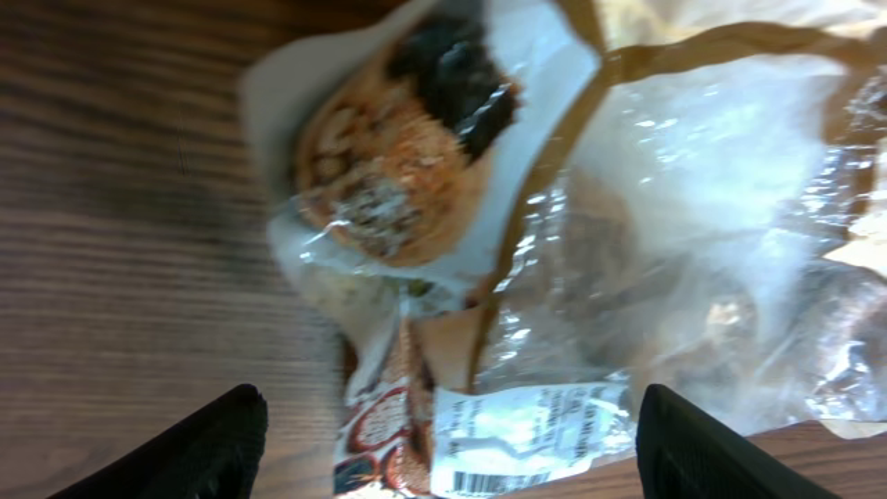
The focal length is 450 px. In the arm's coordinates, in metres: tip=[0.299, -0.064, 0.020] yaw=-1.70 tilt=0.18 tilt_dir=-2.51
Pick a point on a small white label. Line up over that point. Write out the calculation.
Small white label: at (501, 462)
Going straight down, the gripper lands at: (441, 402)
Gap right in the image ≈ 0.013 m
Gap up in the image ≈ -0.018 m
Image right, in the arm's axes = (cos(yaw), sin(yaw)) = (cos(-1.70), sin(-1.70)) = (-0.129, -0.992)
Image up, in the arm's axes = (-sin(yaw), cos(yaw)) = (0.992, -0.129)
Move = gap right × image right + gap up × image up = 0.013 × (-0.129, -0.992) + (-0.018) × (0.992, -0.129) = (-0.020, -0.011) m
Goal = tip + move = (0.299, -0.064) + (-0.020, -0.011) = (0.279, -0.075) m
Length of the move = √((-0.020)² + (-0.011)²) = 0.023 m
Lined up already (within 0.02 m)? 0.023 ≥ 0.02, so no
